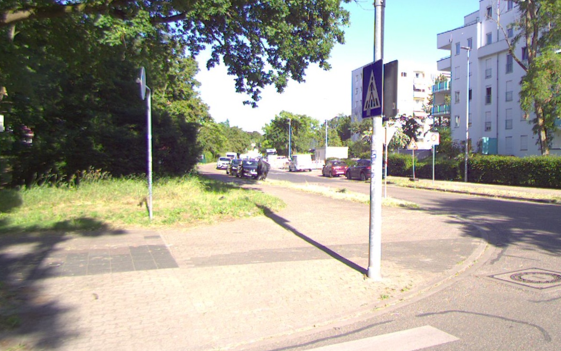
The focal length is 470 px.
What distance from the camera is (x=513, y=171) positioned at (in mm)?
25664

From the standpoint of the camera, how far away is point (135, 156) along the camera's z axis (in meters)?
26.8

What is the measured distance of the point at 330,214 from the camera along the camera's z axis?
479 inches

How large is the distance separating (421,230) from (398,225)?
2.44ft

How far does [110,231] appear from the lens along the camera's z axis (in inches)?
379

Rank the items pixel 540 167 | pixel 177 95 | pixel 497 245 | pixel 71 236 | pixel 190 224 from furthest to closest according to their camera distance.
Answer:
pixel 177 95
pixel 540 167
pixel 190 224
pixel 71 236
pixel 497 245

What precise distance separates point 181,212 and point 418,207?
7.25 m

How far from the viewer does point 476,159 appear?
28574 mm

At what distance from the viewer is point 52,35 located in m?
17.6

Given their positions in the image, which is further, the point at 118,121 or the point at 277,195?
the point at 118,121

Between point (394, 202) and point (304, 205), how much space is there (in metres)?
3.76

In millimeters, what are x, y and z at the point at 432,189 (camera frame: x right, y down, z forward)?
(7296, 677, 21771)

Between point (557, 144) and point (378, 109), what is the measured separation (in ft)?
131

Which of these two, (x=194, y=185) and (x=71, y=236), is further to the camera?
(x=194, y=185)

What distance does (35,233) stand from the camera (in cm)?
928

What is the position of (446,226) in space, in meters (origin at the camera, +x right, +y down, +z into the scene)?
(3.89, 1.16, 10.67)

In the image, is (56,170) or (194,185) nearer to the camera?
(194,185)

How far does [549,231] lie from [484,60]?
144ft

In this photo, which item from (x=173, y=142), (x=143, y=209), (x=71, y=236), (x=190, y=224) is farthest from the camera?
(x=173, y=142)

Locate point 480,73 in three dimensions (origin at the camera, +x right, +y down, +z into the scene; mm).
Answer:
(22041, -10834, 48838)

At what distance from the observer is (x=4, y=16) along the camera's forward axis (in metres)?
16.2

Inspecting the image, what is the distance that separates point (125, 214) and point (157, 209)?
0.97 metres

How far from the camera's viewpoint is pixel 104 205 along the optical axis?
494 inches
